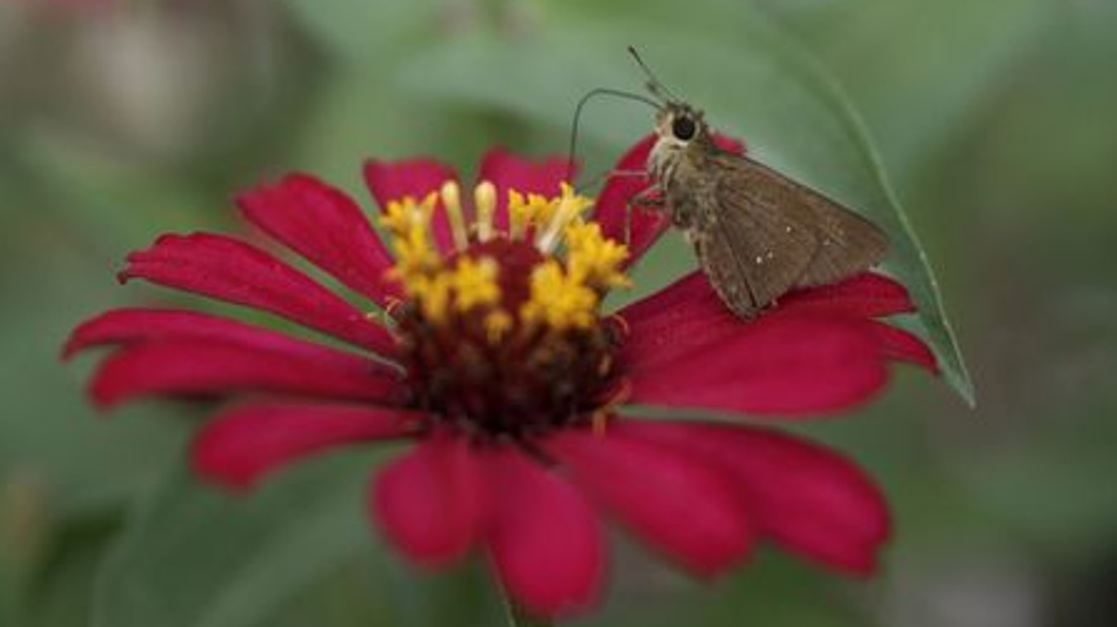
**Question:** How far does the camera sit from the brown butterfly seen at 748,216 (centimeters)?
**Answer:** Maybe 19.0 cm.

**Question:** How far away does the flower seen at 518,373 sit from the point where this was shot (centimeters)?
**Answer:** The camera is 18.7 cm from the flower seen at 518,373.

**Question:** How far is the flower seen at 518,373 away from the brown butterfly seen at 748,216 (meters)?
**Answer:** They're about 0.018 m apart.

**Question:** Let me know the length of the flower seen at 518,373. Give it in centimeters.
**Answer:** It's about 5.0 cm long.

